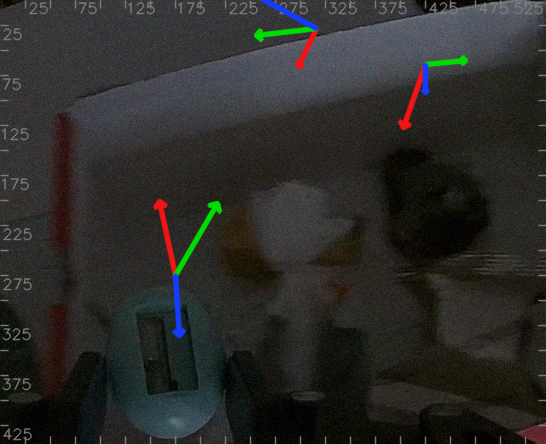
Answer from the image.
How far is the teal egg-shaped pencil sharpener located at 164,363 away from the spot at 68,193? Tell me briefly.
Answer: They're about 177 millimetres apart.
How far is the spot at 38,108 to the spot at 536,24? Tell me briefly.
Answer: It's about 377 millimetres.
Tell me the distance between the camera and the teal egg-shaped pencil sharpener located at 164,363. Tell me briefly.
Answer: I'd say 135 millimetres.
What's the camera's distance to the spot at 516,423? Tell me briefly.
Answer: 272 millimetres.
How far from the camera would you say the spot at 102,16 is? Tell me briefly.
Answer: Looks like 548 millimetres.
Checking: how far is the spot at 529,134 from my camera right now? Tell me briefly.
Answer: Depth: 384 millimetres.
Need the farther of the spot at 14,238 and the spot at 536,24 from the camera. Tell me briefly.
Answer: The spot at 14,238 is further.
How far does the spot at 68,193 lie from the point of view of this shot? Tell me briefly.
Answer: Looks like 289 millimetres.
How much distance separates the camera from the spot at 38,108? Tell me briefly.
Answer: 486 millimetres, roughly.
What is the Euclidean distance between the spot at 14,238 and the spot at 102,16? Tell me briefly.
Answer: They're about 246 millimetres apart.
